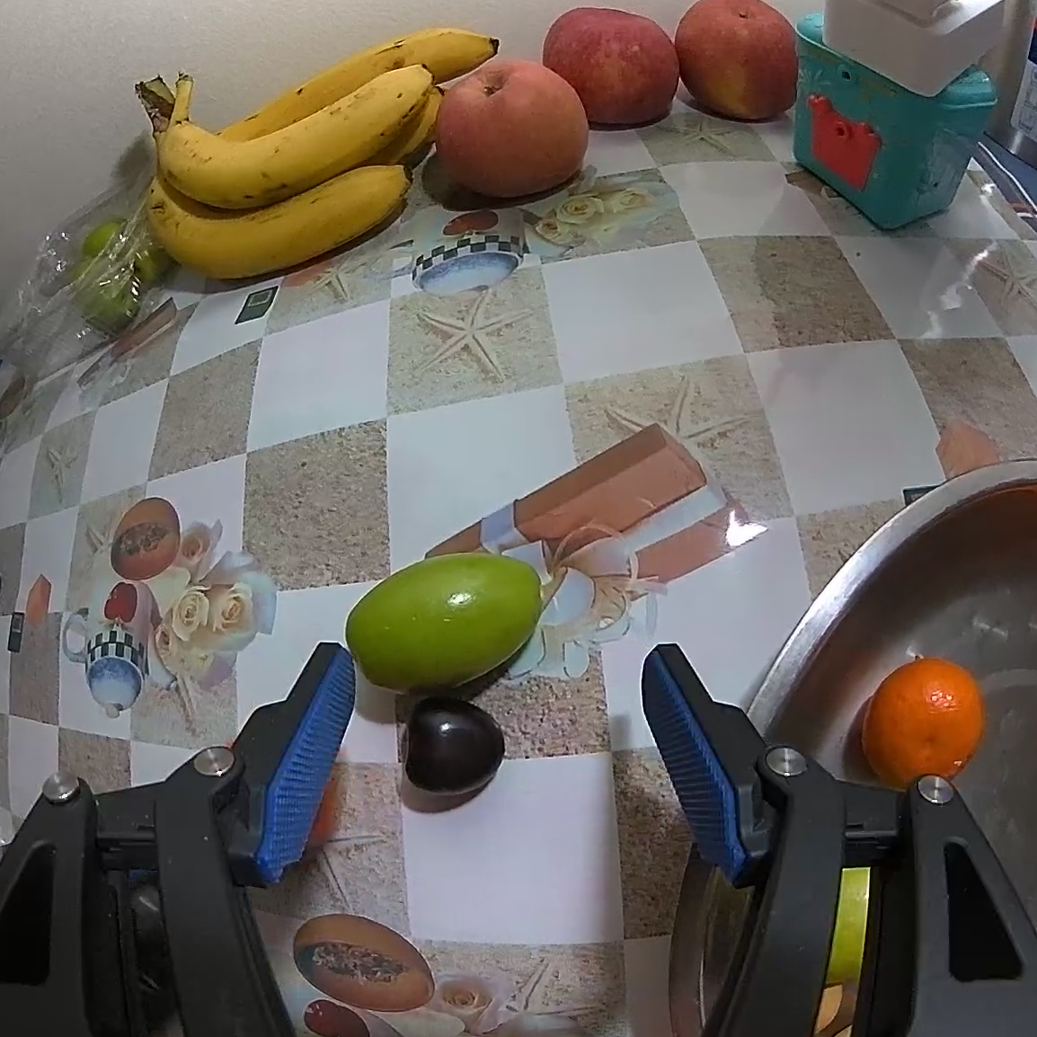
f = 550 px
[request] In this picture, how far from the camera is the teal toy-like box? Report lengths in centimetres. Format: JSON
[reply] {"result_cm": 14.2}
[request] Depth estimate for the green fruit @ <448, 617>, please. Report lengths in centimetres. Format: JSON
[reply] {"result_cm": 14.1}
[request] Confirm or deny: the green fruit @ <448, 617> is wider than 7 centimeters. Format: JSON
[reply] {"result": false}
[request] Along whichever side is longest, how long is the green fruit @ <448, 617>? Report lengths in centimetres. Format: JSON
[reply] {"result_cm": 5.4}
